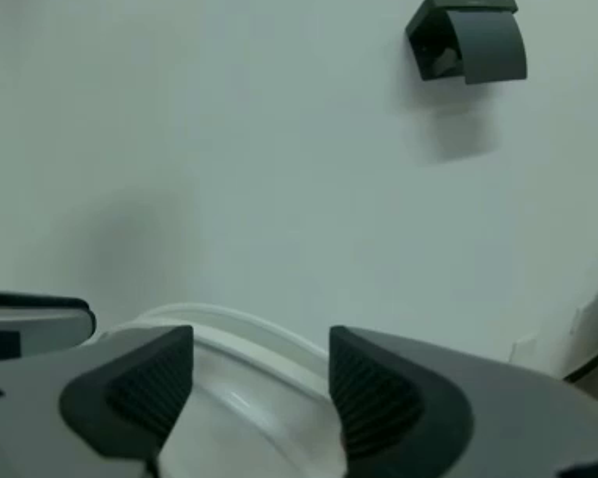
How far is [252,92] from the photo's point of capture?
1.142ft

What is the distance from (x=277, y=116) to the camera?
14.21 inches

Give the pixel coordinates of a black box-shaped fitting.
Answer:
[467, 39]

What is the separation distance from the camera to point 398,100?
0.345 metres

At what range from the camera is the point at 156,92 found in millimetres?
346

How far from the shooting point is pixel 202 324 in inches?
6.52

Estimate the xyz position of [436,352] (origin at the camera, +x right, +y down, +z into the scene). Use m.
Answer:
(0.048, 0.039, 0.076)

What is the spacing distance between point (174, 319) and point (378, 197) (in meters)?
0.354

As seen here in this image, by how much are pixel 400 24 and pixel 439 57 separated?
3.75 inches

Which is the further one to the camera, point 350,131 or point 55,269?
point 55,269

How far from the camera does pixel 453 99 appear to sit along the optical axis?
33.7 centimetres

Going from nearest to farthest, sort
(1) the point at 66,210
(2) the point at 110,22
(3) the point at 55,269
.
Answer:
(2) the point at 110,22 → (1) the point at 66,210 → (3) the point at 55,269

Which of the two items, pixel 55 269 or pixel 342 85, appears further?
pixel 55 269

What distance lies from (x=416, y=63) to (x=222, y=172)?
388 mm

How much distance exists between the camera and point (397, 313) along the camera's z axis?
466 millimetres

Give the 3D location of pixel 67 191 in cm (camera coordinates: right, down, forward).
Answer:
(-58.6, -10.9, 42.0)

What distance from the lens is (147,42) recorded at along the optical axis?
12.17 inches

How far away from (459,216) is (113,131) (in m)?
0.709
